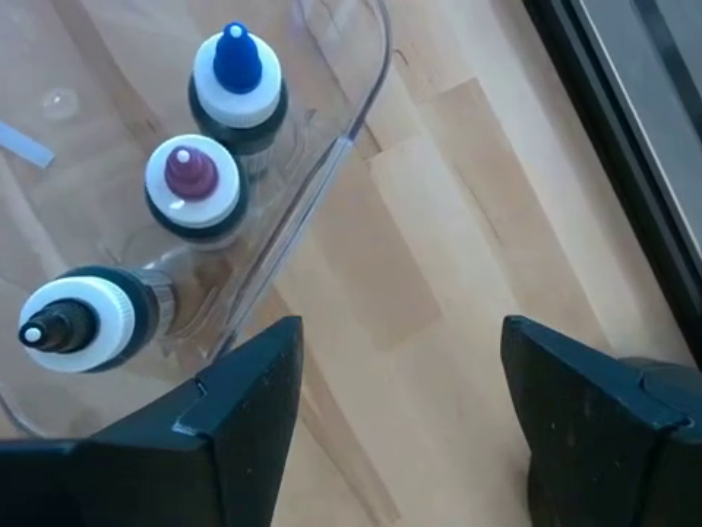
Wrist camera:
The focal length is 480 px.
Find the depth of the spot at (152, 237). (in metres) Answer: 0.235
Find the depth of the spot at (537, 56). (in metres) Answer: 0.286
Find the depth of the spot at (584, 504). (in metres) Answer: 0.074
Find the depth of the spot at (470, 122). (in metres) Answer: 0.275
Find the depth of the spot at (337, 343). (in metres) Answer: 0.254
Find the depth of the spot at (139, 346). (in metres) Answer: 0.159
